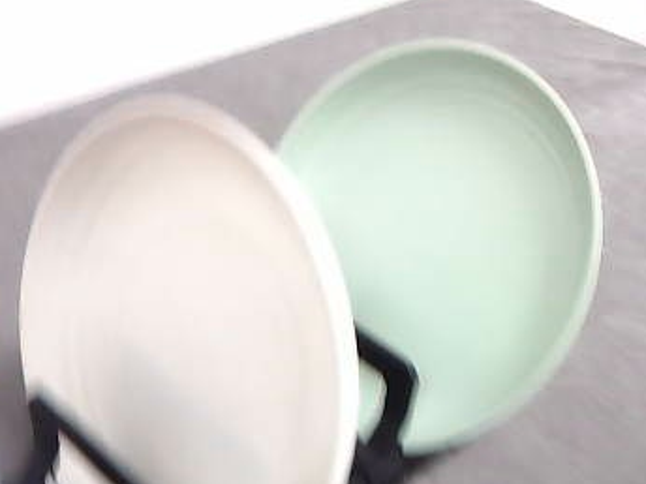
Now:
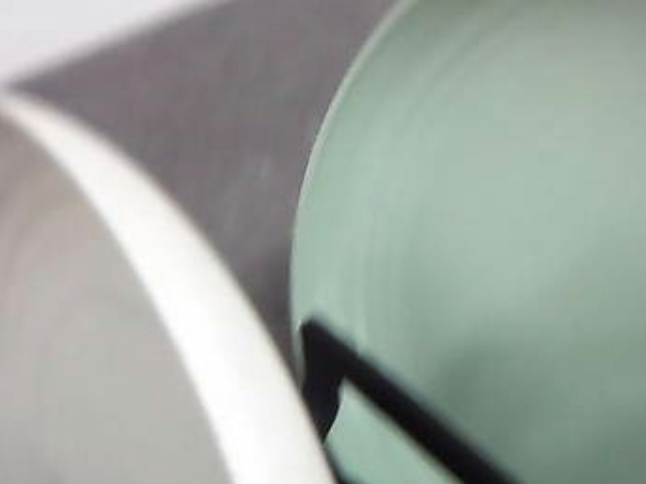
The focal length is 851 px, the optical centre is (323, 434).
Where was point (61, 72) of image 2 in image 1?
[31, 138]
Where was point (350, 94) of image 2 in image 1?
[286, 154]
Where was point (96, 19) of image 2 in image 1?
[58, 103]
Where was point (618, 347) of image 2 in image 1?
[442, 297]
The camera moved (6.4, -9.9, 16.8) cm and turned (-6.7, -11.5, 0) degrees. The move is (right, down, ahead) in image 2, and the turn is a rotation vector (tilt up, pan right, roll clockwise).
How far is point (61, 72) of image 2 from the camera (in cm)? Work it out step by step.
In image 1: (31, 138)
Lens distortion: small
Corrected for the turn = (31, 138) rotated by (6.7, 11.5, 0) degrees = (203, 38)
Parallax in x = 203 - 61 = 142 px
Pixels from centre = 203 - 323 = -120 px
Depth = (focal length · move right - pixels from centre · move ahead) / parallax = (851 · 6.4 - (-120) · 16.8) / 142 = (5446.4 - (-2016)) / 142 = 7462.4 / 142 = 52.6 cm
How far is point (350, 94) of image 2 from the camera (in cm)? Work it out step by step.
In image 1: (286, 154)
Lens distortion: small
Corrected for the turn = (286, 154) rotated by (6.7, 11.5, 0) degrees = (460, 34)
Parallax in x = 460 - 350 = 110 px
Pixels from centre = 460 - 323 = 137 px
Depth = (focal length · move right - pixels from centre · move ahead) / parallax = (851 · 6.4 - 137 · 16.8) / 110 = (5446.4 - 2301.6) / 110 = 3144.8 / 110 = 28.6 cm
